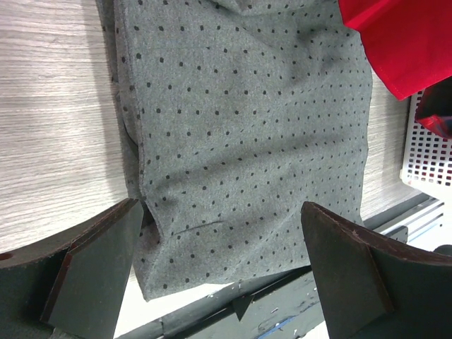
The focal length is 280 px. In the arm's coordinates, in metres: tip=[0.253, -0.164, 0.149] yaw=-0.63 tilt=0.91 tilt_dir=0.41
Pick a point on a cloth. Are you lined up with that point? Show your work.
Cloth: at (405, 33)
Where the gripper would land if lowered vertically: (152, 179)
Offset right in the image ≈ 0.193 m
Offset up in the image ≈ 0.127 m
Image right, in the arm's axes = (cos(yaw), sin(yaw)) = (cos(-0.63), sin(-0.63)) = (0.808, -0.589)
Image up, in the arm's axes = (-sin(yaw), cos(yaw)) = (0.589, 0.808)
Move = offset right × image right + offset up × image up = 0.193 × (0.808, -0.589) + 0.127 × (0.589, 0.808) = (0.231, -0.011) m
New position = tip + move = (0.253, -0.164) + (0.231, -0.011) = (0.484, -0.175) m
Distance to move = √(0.231² + (-0.011)²) = 0.231 m
Lined up (within 0.02 m)? 0.231 ≥ 0.02, so no
